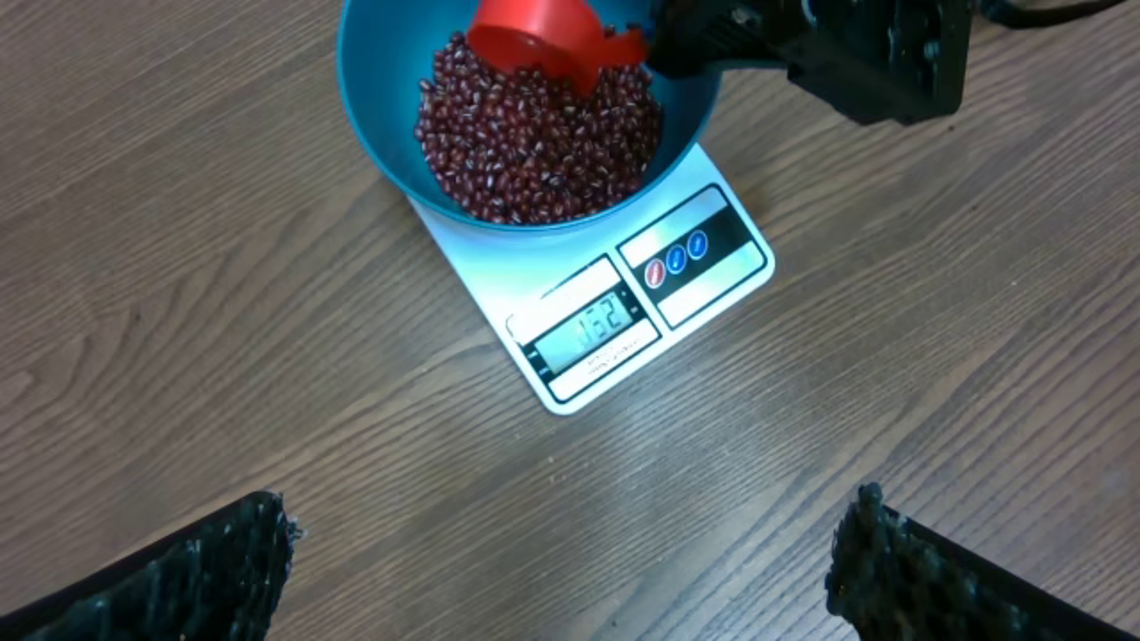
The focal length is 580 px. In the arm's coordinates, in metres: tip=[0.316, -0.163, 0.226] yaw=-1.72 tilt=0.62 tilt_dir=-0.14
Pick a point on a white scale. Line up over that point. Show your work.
White scale: at (713, 267)
Spot straight below the gripper: (574, 451)
Offset right in the image ≈ 0.077 m
Offset up in the image ≈ 0.101 m
Image right, in the arm's axes = (cos(yaw), sin(yaw)) = (cos(-1.72), sin(-1.72)) = (-0.149, -0.989)
Image up, in the arm's axes = (-sin(yaw), cos(yaw)) = (0.989, -0.149)
Move = offset right × image right + offset up × image up = 0.077 × (-0.149, -0.989) + 0.101 × (0.989, -0.149) = (0.088, -0.091) m
Goal = tip + move = (0.316, -0.163) + (0.088, -0.091) = (0.404, -0.254) m
Length of the move = √(0.088² + (-0.091)²) = 0.127 m
Already lined up (within 0.02 m)? 0.127 ≥ 0.02, so no
